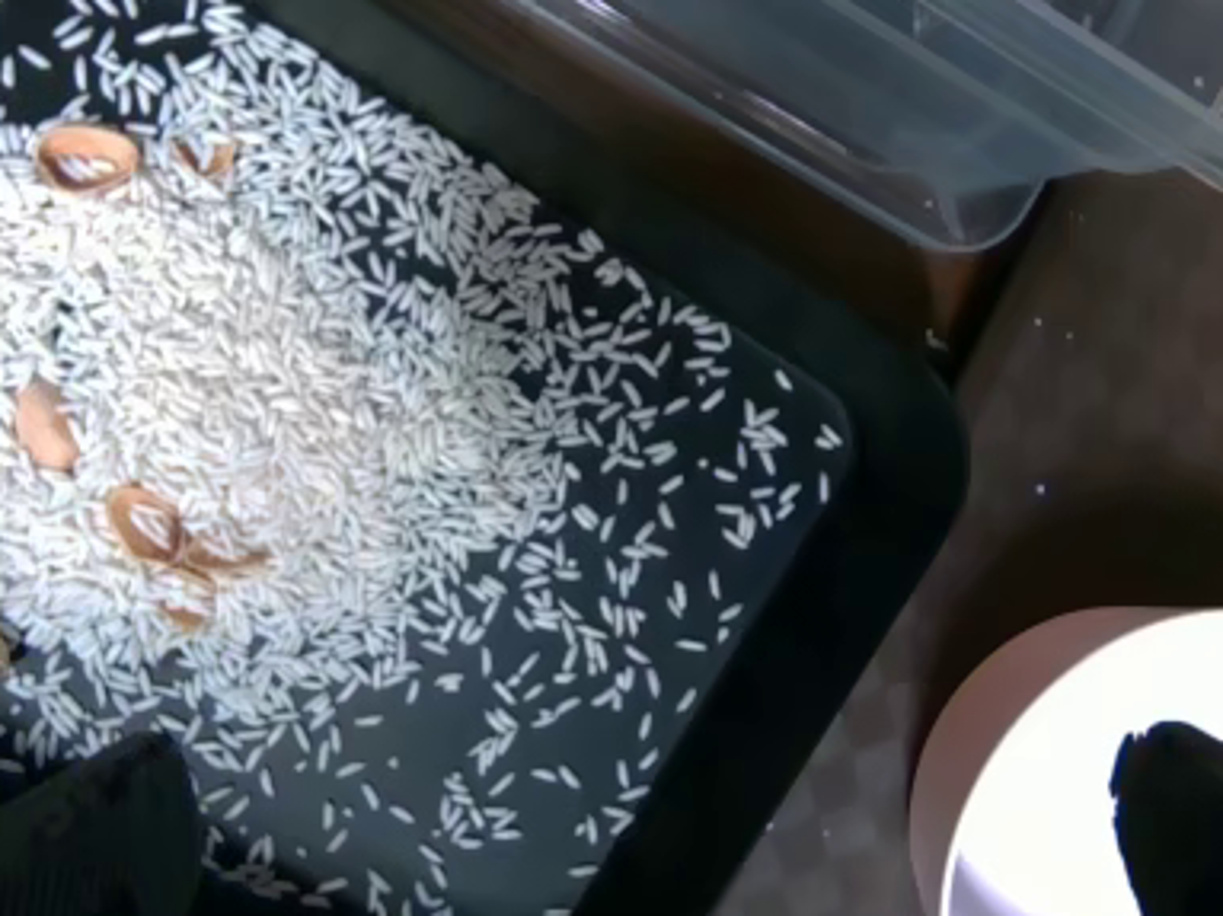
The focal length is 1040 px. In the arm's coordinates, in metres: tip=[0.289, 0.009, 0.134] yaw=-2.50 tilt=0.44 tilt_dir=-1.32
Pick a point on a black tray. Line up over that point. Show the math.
Black tray: pixel (803, 655)
Going straight down, the gripper lands at: (534, 533)
Error right in the picture ≈ 0.060 m
Error up in the picture ≈ -0.027 m
Picture right, in the arm's axes = (cos(yaw), sin(yaw)) = (cos(-2.50), sin(-2.50)) = (-0.801, -0.598)
Picture up, in the arm's axes = (-sin(yaw), cos(yaw)) = (0.598, -0.801)
Move = error right * picture right + error up * picture up = 0.060 * (-0.801, -0.598) + (-0.027) * (0.598, -0.801) = (-0.064, -0.014) m
Goal = tip + move = (0.289, 0.009) + (-0.064, -0.014) = (0.225, -0.005) m
Length of the move = sqrt((-0.064)^2 + (-0.014)^2) = 0.066 m
Already lined up (within 0.02 m)? 0.066 >= 0.02, so no
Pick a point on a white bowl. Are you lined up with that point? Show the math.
White bowl: pixel (1036, 898)
Going straight down, the gripper lands at: (534, 533)
Error right in the picture ≈ 0.127 m
Error up in the picture ≈ -0.095 m
Picture right, in the arm's axes = (cos(yaw), sin(yaw)) = (cos(-2.50), sin(-2.50)) = (-0.801, -0.598)
Picture up, in the arm's axes = (-sin(yaw), cos(yaw)) = (0.598, -0.801)
Move = error right * picture right + error up * picture up = 0.127 * (-0.801, -0.598) + (-0.095) * (0.598, -0.801) = (-0.159, 0.000) m
Goal = tip + move = (0.289, 0.009) + (-0.159, 0.000) = (0.130, 0.009) m
Length of the move = sqrt((-0.159)^2 + 0.000^2) = 0.159 m
Lined up (within 0.02 m)? 0.159 >= 0.02, so no
